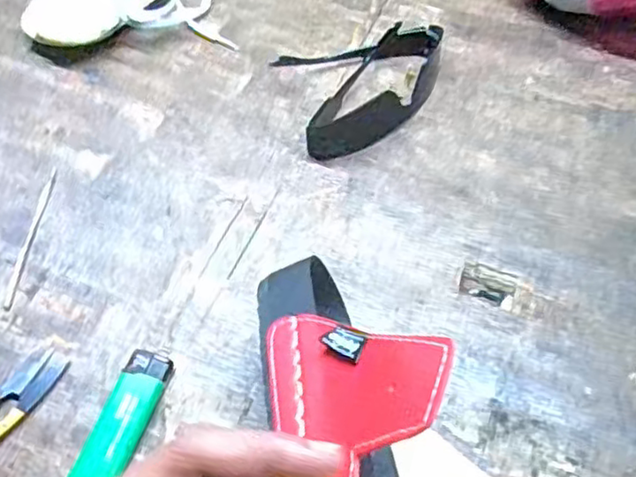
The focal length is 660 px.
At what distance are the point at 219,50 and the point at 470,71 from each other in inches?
7.61

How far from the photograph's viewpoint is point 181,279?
15.62 inches

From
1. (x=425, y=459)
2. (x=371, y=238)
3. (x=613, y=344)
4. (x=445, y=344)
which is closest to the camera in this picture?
(x=445, y=344)

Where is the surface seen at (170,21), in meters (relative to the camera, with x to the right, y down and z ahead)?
(-0.115, -0.169, 0.514)

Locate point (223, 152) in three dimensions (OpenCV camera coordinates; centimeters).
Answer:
(-6.5, -5.9, 45.3)

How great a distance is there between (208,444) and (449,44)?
0.40 meters

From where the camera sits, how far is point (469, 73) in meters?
0.50

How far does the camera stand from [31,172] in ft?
1.45

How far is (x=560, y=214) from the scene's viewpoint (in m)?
0.42

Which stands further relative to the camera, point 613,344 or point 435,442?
point 613,344

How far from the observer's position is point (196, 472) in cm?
21.3

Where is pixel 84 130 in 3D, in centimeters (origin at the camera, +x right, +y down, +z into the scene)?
(-16.4, -7.6, 46.3)

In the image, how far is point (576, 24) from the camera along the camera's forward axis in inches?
20.92

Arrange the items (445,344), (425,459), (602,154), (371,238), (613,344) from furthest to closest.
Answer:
(602,154) > (371,238) > (613,344) > (425,459) > (445,344)

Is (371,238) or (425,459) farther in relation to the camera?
(371,238)

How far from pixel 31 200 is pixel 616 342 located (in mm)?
368

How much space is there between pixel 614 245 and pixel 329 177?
0.607 ft

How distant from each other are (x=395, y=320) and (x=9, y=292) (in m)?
0.23

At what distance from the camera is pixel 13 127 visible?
464 mm

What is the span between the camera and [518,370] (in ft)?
1.20

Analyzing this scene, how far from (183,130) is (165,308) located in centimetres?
14.1

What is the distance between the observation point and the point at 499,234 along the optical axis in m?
0.42

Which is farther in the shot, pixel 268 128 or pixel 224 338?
pixel 268 128
